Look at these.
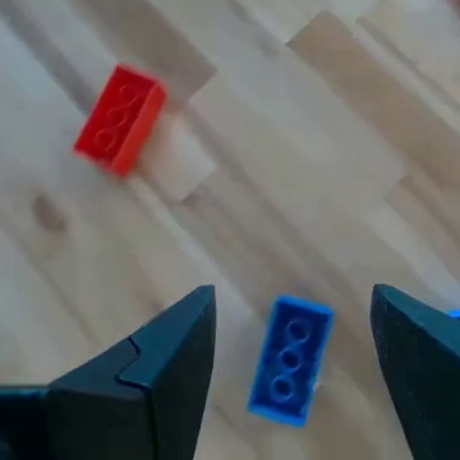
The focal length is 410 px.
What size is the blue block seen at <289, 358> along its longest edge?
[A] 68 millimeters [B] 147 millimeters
[A] 68 millimeters
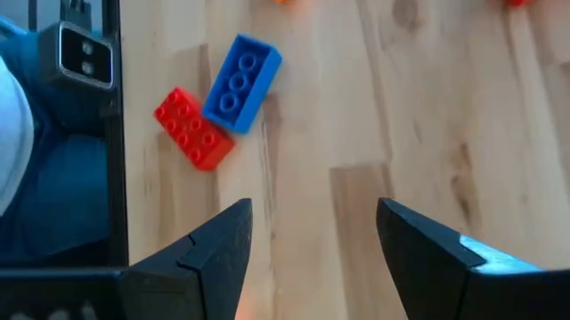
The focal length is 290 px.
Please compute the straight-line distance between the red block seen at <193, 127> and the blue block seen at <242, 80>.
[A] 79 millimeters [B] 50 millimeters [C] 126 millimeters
[B] 50 millimeters
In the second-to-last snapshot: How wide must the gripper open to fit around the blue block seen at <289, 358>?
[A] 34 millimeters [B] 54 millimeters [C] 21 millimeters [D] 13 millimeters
[A] 34 millimeters
